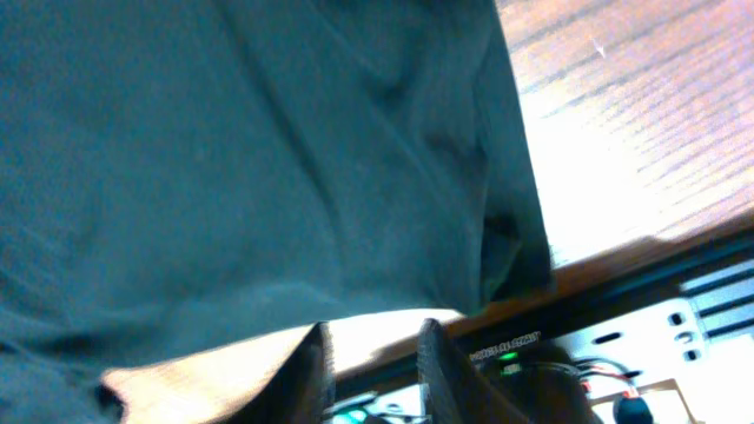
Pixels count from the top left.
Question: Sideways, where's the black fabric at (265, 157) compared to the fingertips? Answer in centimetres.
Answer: Left by 5.7 centimetres

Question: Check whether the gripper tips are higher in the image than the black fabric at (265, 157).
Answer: No

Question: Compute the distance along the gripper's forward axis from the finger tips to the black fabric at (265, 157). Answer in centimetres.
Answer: 12.0 centimetres

